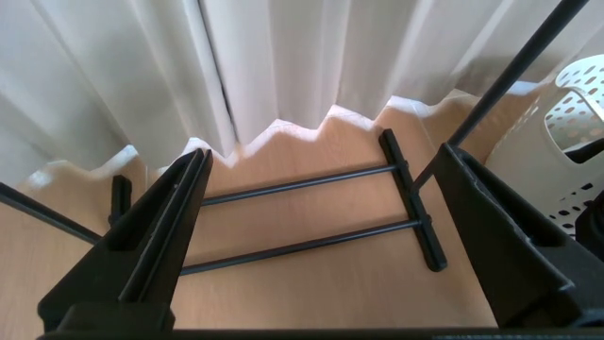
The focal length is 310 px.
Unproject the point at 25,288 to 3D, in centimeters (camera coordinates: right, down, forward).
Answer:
(-63.2, 27.4, 70.0)

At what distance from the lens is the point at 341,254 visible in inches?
29.96

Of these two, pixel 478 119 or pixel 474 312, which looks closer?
pixel 478 119

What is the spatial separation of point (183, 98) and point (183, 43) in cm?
20.0

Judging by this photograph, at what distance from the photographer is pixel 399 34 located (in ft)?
2.156

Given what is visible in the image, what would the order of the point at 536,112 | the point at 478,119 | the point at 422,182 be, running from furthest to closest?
1. the point at 422,182
2. the point at 536,112
3. the point at 478,119

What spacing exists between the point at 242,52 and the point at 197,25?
0.120 metres

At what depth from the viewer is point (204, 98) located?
0.659m

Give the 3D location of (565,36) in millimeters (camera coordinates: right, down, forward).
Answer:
(725, -362, 831)

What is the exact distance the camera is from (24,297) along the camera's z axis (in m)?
0.690

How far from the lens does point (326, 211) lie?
81.6 cm

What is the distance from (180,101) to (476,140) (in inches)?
33.55

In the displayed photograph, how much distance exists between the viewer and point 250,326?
2.249 feet

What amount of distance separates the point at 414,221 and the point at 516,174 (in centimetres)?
25.2

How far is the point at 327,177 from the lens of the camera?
855 millimetres

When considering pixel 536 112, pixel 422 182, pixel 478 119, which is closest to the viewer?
pixel 478 119

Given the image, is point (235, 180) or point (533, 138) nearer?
point (533, 138)

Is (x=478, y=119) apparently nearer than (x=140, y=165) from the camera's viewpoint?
Yes

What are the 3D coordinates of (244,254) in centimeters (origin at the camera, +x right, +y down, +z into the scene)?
(-13.3, 20.7, 75.1)

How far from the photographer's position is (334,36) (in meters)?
0.661

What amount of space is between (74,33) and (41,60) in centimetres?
13.1

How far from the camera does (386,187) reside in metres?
0.852

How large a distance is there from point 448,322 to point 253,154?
64.9 centimetres
